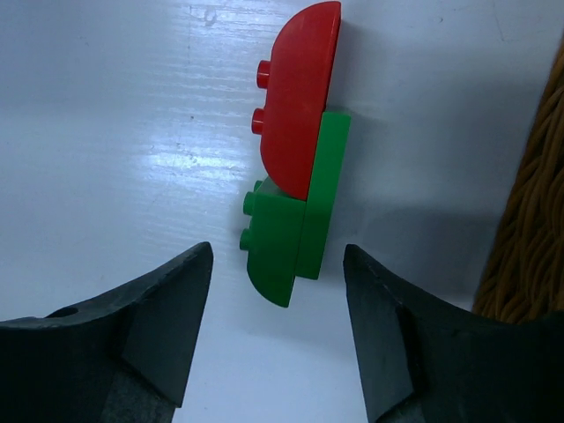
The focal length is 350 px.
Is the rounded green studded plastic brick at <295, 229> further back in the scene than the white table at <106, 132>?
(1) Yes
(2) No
(2) No
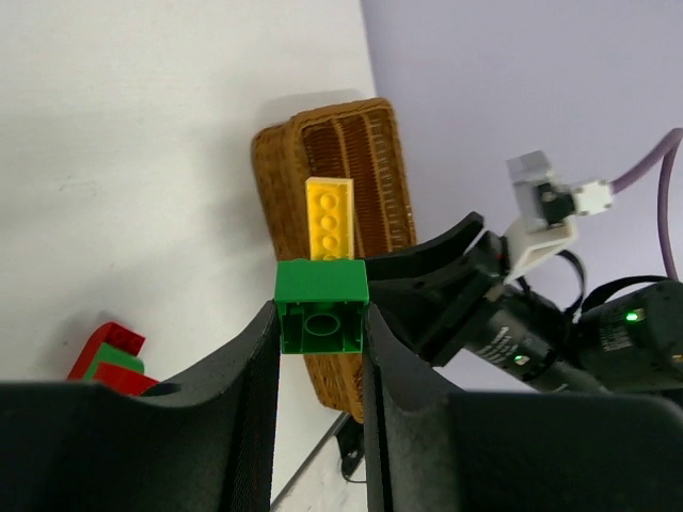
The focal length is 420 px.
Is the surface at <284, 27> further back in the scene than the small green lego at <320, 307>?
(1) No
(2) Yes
(2) Yes
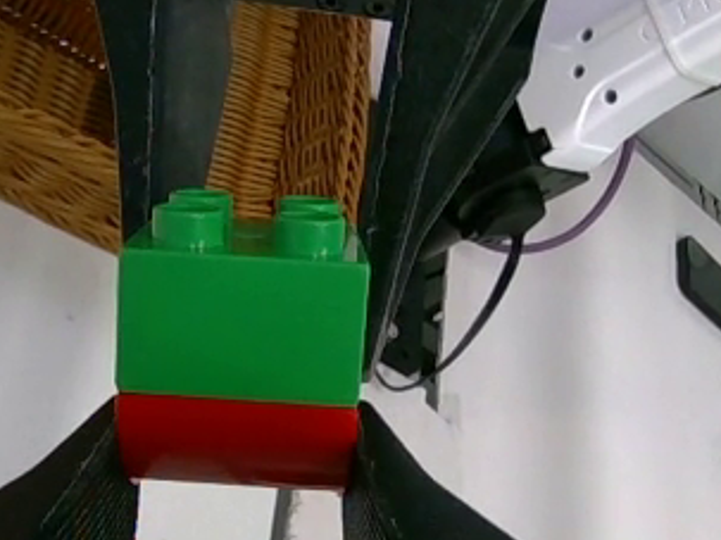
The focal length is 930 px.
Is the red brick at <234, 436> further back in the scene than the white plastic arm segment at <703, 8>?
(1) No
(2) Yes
(1) No
